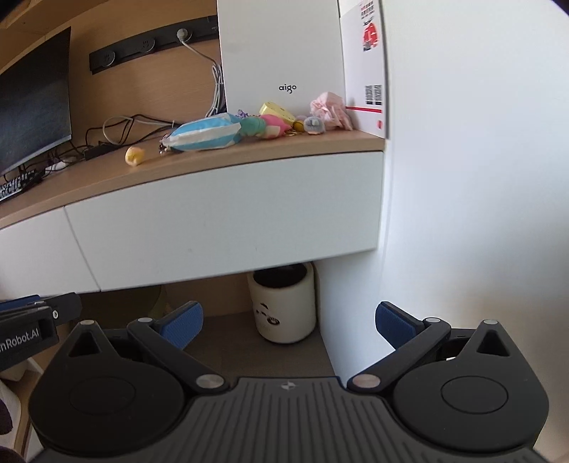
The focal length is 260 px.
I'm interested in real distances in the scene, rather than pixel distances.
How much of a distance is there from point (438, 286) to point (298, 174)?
22.1 cm

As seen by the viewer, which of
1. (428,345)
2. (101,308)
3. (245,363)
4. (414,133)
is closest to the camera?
(428,345)

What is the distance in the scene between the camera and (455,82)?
0.590 ft

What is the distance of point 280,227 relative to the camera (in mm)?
375

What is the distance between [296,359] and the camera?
93.4 cm

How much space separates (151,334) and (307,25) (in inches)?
19.37

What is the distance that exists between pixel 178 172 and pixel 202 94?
0.57 metres

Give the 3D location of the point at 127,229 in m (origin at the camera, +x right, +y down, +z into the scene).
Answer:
(-0.229, -0.021, 0.329)

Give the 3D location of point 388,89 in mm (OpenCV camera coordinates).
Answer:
(127, -200, 293)

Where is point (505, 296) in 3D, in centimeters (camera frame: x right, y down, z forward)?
(18.2, 4.5, 17.2)

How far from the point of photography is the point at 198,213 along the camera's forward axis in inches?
13.40

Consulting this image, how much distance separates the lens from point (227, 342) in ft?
3.35

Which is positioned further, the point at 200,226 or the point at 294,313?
the point at 294,313

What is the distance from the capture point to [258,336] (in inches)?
40.96

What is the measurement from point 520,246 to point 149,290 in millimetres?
938

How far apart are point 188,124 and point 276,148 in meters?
0.12

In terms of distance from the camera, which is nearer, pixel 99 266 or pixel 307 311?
pixel 99 266

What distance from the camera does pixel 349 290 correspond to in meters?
0.60

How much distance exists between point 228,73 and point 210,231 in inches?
10.39

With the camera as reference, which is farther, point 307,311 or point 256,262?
point 307,311

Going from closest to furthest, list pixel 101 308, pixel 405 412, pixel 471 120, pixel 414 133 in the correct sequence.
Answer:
1. pixel 405 412
2. pixel 471 120
3. pixel 414 133
4. pixel 101 308

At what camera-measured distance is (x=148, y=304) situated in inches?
29.93

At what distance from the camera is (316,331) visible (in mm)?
1032
